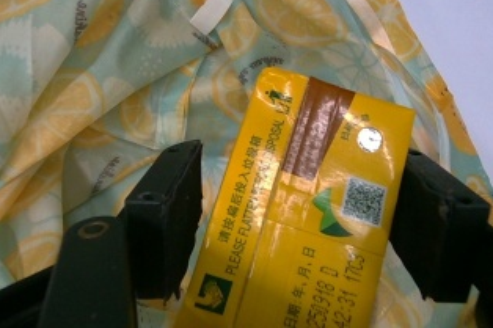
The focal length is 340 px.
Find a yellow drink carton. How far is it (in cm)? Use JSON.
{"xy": [286, 273], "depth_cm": 7.2}
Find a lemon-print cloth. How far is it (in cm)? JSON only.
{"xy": [76, 77], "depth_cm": 13.3}
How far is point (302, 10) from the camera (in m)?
0.153
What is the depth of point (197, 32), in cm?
16.8
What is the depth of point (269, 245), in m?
0.074
